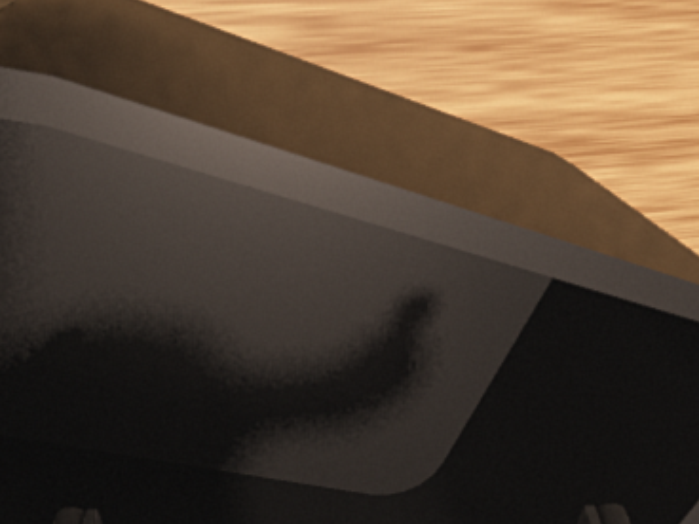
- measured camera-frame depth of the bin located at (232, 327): 0.18 m
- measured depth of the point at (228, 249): 0.17 m
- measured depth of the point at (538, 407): 0.19 m
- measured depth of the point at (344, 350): 0.19 m
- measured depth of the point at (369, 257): 0.18 m
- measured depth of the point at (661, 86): 0.18 m
